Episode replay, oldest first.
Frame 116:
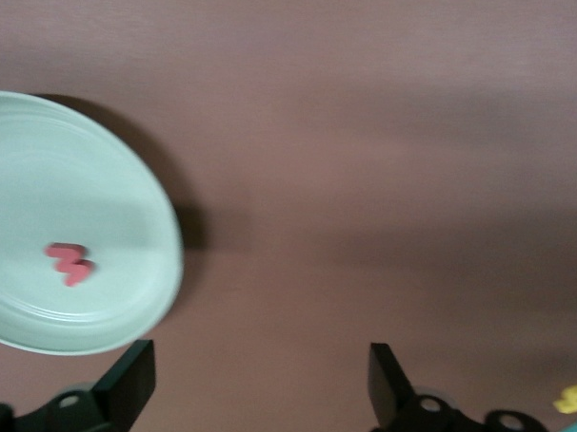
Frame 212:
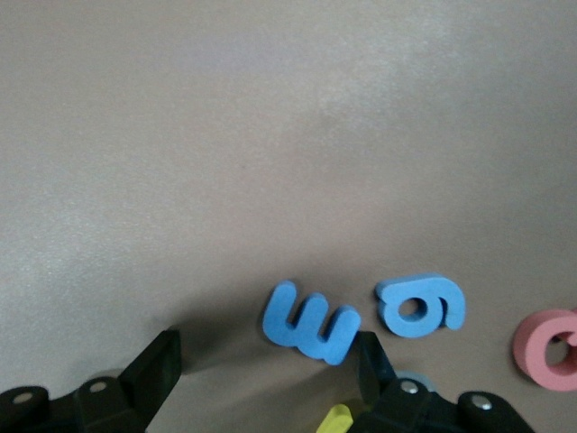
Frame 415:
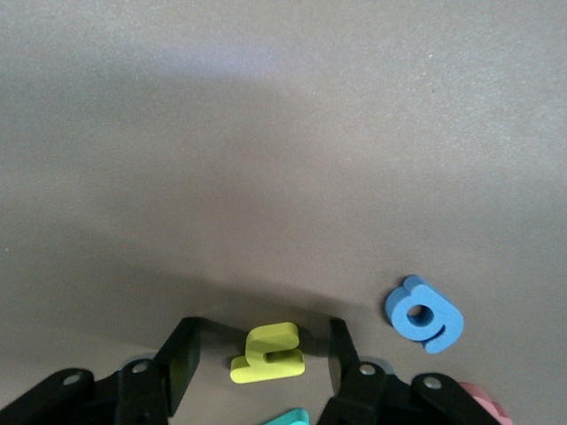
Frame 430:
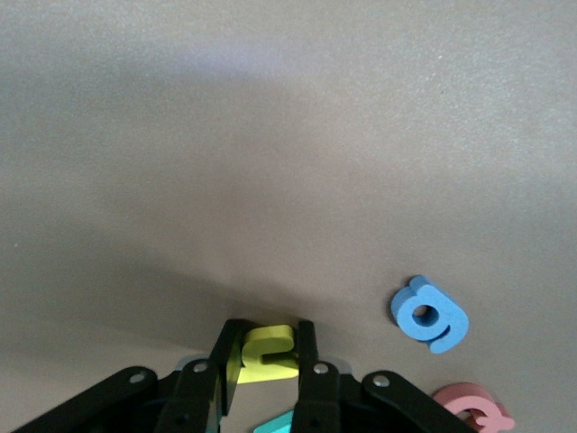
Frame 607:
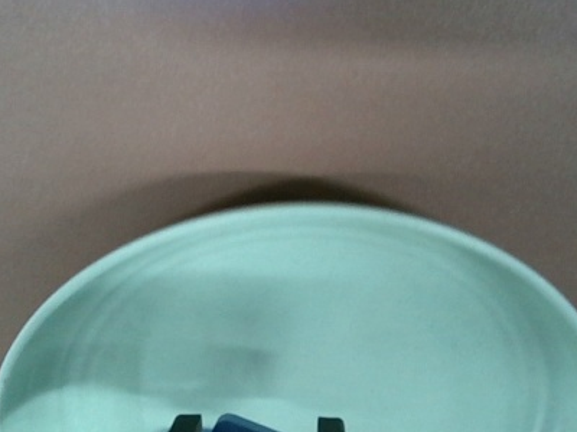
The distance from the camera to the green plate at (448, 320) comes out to 18 cm.
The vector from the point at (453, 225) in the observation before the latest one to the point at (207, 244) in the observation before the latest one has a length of 10 cm.
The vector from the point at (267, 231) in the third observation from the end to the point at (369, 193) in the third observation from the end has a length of 4 cm.
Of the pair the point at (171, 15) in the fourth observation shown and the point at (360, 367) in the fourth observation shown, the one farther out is the point at (360, 367) in the fourth observation shown.
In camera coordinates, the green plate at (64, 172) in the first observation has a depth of 25 cm.
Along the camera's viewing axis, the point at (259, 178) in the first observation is 26 cm out.
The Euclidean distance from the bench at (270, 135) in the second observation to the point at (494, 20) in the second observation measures 10 cm.
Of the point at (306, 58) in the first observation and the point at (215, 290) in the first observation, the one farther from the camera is the point at (215, 290) in the first observation.
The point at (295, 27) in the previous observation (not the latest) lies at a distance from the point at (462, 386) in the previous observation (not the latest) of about 17 cm.
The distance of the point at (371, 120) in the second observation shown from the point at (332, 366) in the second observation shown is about 10 cm.
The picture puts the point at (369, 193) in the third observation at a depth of 13 cm.
